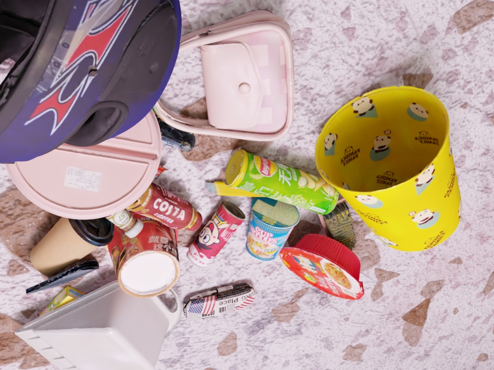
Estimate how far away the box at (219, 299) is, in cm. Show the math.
Edge pixels: (183, 310), (254, 292)
Actual size ≈ 16.2 cm
Size in pixels = √((254 - 183)² + (310 - 292)²) = 73 px
Focal length ≈ 470 px
Depth = focal length × actual size / size in pixels = 470 × 16.2 / 73 = 104.3 cm
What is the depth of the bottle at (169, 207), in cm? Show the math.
Edge pixels: (138, 198), (201, 224)
Actual size ≈ 11.9 cm
Size in pixels = √((201 - 138)² + (224 - 198)²) = 68 px
Depth = focal length × actual size / size in pixels = 470 × 11.9 / 68 = 82.2 cm
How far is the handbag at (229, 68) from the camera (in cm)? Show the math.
Edge pixels: (153, 106), (294, 105)
Actual size ≈ 22.3 cm
Size in pixels = √((294 - 153)² + (106 - 105)²) = 141 px
Depth = focal length × actual size / size in pixels = 470 × 22.3 / 141 = 74.3 cm
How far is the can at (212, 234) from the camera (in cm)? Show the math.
Edge pixels: (237, 206), (193, 263)
Actual size ≈ 14.0 cm
Size in pixels = √((237 - 193)² + (263 - 206)²) = 72 px
Depth = focal length × actual size / size in pixels = 470 × 14.0 / 72 = 91.4 cm
